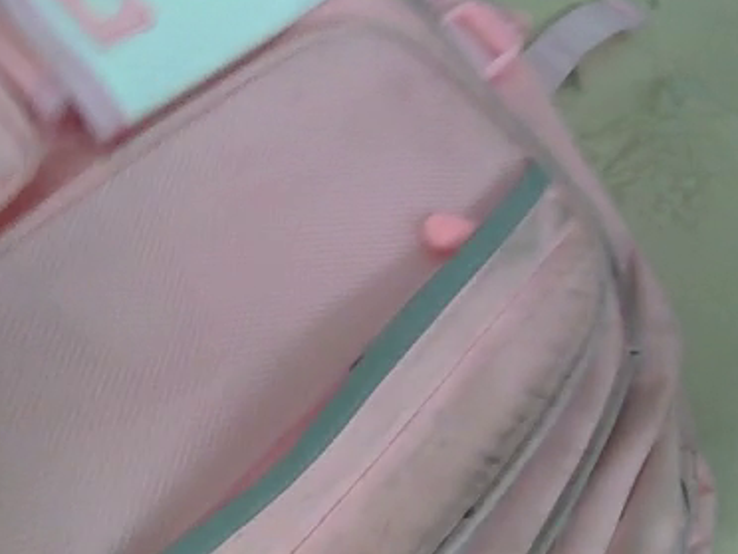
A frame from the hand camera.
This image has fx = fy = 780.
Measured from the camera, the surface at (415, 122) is 261 mm away.
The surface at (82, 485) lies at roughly 193 mm from the camera.
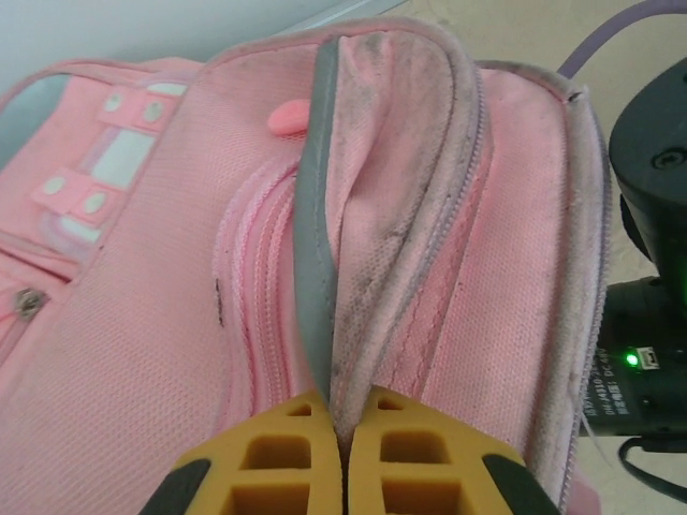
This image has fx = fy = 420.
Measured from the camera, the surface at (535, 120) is 118 mm away.
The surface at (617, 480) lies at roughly 278 mm from the camera.
